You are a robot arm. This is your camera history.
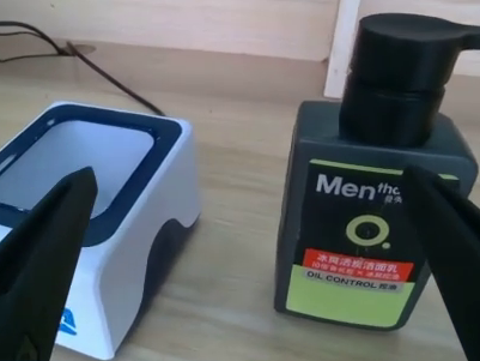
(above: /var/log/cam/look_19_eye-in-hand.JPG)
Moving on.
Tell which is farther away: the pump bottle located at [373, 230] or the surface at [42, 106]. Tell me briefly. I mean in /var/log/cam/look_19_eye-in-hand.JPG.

My answer is the surface at [42, 106].

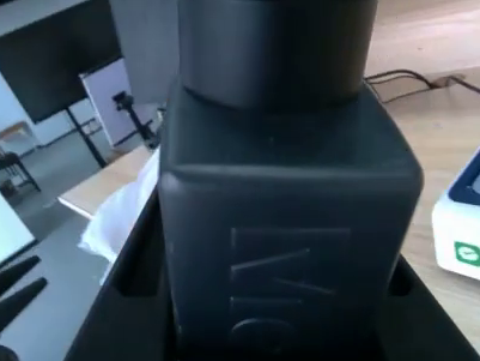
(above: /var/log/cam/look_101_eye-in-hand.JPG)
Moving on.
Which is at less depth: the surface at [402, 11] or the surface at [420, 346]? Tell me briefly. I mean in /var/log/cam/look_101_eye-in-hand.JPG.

Looks like the surface at [420, 346].

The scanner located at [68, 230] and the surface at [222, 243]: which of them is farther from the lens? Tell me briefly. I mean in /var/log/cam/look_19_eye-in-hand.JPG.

The surface at [222, 243], it's more distant.

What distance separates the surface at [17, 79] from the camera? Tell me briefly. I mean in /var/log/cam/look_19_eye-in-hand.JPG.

435mm, roughly.

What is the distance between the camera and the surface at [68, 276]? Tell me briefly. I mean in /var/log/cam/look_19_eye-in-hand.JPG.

It's 97mm away.

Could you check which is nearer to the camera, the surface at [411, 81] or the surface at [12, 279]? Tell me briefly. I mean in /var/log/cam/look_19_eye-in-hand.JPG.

Going with the surface at [12, 279].

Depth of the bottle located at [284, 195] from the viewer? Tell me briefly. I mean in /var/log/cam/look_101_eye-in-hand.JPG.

That's 53mm.

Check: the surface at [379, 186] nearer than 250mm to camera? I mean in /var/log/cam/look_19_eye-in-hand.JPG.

yes

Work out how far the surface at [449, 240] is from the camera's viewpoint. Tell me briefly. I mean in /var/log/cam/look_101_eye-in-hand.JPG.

288mm or so.

